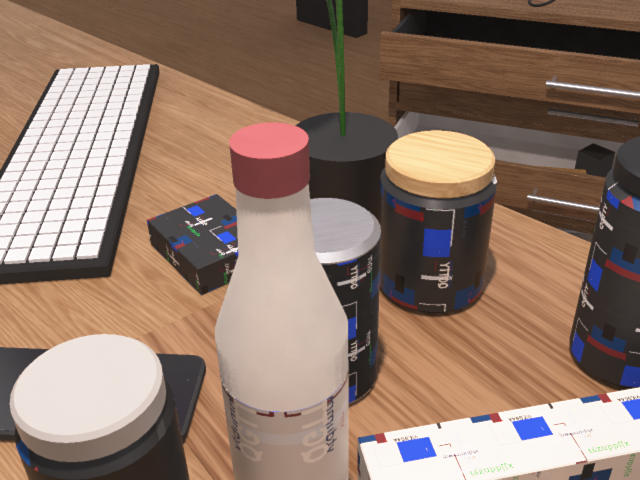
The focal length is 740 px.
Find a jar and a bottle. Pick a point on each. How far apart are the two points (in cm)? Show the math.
Jar: pixel (436, 220), depth ≈ 49.6 cm
Bottle: pixel (281, 321), depth ≈ 30.2 cm
Offset across the image ≈ 10.5 cm
Depth offset = 49.6 - 30.2 = 19.4 cm
Distance = √(offset across the image² + depth offset²) = √(10.5² + 19.4²) = 22.1 cm
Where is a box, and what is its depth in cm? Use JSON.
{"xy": [199, 241], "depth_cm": 58.8}
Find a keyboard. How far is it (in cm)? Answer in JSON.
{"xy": [73, 174], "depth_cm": 70.3}
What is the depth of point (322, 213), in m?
0.44
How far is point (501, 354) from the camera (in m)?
0.51
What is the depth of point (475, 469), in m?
0.39
